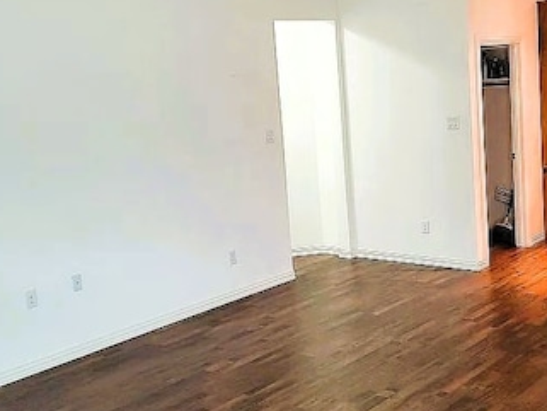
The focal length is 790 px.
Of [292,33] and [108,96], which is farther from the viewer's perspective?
[292,33]

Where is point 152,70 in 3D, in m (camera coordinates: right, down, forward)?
(-0.85, -0.95, 5.62)

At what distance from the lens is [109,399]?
4.56 m

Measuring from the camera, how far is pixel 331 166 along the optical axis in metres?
7.46

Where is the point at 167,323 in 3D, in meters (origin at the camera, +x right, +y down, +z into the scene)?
(-0.76, 0.86, 5.86)

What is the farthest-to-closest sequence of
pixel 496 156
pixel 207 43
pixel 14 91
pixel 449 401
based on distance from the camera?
pixel 496 156, pixel 207 43, pixel 14 91, pixel 449 401

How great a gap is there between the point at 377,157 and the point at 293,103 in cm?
110

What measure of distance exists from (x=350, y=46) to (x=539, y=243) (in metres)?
2.63

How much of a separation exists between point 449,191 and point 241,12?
2279mm

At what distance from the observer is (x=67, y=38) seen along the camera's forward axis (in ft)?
16.9

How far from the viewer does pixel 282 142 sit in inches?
259

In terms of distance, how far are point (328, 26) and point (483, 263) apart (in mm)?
2543

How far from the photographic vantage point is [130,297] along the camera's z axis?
562 cm

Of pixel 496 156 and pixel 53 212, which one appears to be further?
pixel 496 156

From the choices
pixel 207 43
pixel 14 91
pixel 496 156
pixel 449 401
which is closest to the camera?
pixel 449 401

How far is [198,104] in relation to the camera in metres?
5.94

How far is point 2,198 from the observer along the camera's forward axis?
4873 mm

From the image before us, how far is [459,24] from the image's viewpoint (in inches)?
248

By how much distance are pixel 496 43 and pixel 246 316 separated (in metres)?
3.17

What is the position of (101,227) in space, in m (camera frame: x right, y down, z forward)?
(-1.14, 0.15, 5.40)

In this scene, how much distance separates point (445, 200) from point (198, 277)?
2209 millimetres

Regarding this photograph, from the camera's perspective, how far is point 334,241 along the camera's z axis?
301 inches

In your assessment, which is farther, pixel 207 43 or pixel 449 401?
pixel 207 43
